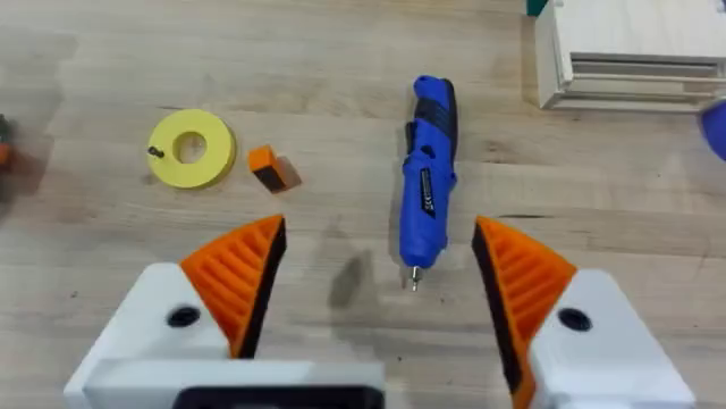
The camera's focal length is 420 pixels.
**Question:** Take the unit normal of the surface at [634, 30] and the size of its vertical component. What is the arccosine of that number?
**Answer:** 5 degrees.

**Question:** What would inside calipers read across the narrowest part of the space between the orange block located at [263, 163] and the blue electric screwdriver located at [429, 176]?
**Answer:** 4.5 in.

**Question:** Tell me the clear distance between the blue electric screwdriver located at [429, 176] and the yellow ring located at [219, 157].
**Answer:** 7.0 in.

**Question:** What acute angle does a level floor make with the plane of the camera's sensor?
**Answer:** 12 degrees.

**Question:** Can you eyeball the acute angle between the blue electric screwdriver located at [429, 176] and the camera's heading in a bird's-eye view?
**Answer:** 9 degrees.

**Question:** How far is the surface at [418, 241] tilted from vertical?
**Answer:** 77 degrees.

